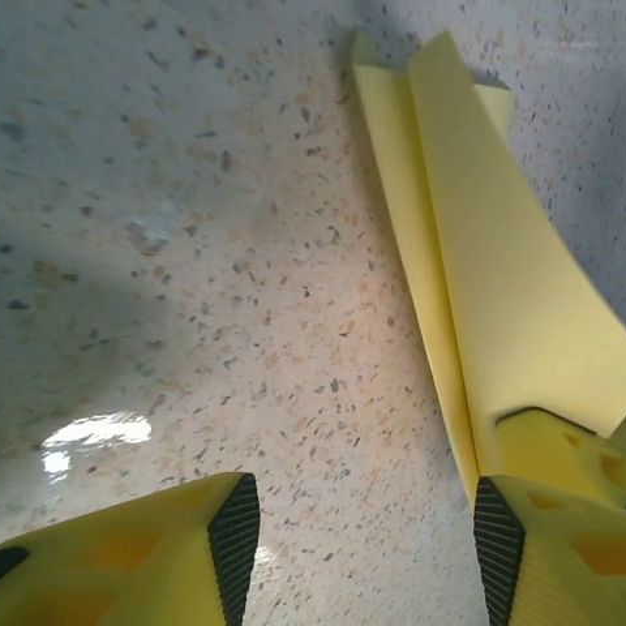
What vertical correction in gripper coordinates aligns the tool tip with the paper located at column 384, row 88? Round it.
0.07 m up.

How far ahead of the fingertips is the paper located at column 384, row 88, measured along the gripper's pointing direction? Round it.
Roughly 0.06 m.

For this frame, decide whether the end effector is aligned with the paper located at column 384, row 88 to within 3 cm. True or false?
False.

